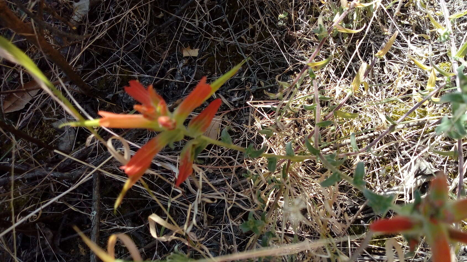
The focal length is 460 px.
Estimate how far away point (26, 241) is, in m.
0.442
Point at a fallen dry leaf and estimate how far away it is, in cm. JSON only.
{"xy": [87, 2], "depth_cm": 49.3}
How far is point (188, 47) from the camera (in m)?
0.495
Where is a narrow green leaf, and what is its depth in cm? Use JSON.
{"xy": [226, 77], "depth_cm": 27.7}
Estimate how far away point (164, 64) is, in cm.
49.1
